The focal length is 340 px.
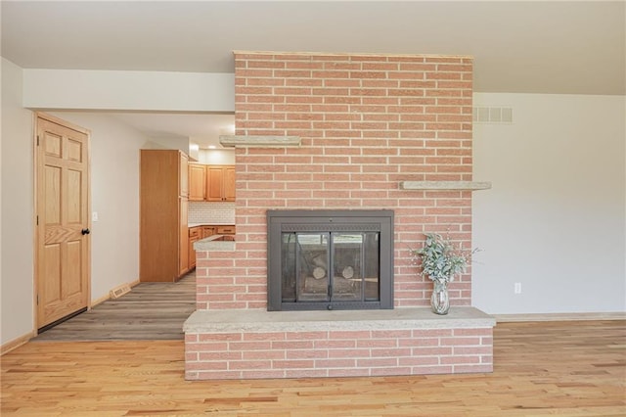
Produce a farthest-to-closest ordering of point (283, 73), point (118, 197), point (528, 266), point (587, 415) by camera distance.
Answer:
point (118, 197), point (528, 266), point (283, 73), point (587, 415)

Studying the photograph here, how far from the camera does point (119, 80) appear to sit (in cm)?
303

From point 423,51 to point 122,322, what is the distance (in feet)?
12.6

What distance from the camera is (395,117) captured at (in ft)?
8.83

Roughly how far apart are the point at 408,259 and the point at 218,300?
1507mm

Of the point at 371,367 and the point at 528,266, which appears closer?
the point at 371,367

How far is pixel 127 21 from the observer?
219 centimetres

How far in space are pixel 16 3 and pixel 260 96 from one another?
1.53 m

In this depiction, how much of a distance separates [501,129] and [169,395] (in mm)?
3806

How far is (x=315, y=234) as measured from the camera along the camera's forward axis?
2.64 metres

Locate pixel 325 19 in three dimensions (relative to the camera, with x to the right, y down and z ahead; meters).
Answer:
(0.08, -1.21, 2.17)

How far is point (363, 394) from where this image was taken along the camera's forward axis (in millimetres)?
2184

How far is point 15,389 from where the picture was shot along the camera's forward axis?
225 centimetres

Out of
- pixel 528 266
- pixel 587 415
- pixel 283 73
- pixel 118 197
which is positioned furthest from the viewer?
pixel 118 197

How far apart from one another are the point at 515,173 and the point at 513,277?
1.10m

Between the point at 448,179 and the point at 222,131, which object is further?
the point at 222,131

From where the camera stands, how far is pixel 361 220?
264 cm

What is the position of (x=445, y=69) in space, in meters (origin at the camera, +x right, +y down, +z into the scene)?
(1.06, -1.11, 2.71)

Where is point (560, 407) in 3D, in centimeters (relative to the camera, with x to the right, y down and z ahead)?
(151, 121, 207)

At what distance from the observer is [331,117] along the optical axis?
2.66 m

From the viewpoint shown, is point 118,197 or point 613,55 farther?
point 118,197

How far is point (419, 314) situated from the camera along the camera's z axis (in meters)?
2.51

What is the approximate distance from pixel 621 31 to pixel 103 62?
3.90 meters
